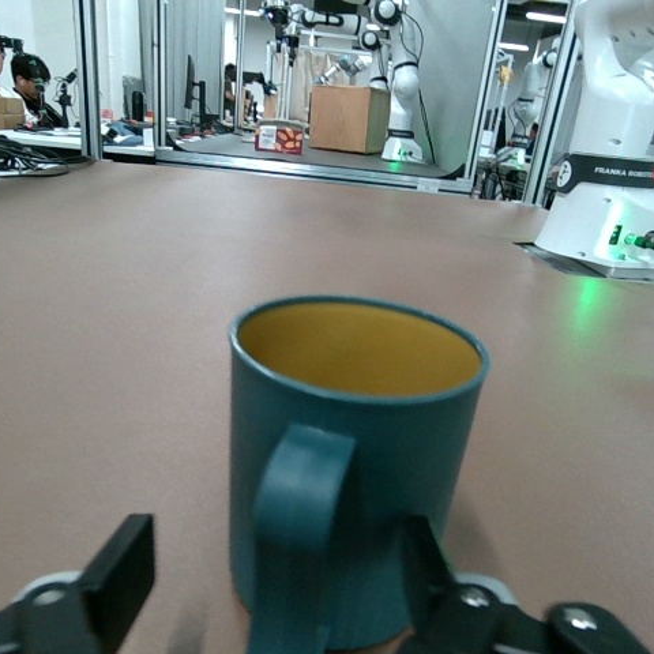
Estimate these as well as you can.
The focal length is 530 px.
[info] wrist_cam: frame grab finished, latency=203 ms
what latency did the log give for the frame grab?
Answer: the log gave a latency of 203 ms.
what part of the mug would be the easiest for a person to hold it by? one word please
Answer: handle
How much distance separates the camera from the cup at (356, 450)? (in millimetres)
Answer: 132 millimeters.
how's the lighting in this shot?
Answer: bright, even indoor light
gripper to the cup at (356, 450): go left or go right?
Answer: Right.
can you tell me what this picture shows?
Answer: a teal mug with a yellow inside sits on a brown table in front of a dark gripper, with white robot arms and some boxes in a lab behind it.
